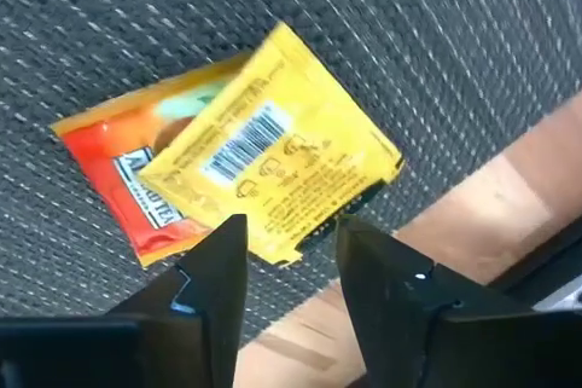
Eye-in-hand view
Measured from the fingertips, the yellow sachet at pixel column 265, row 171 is 3.3 cm away.
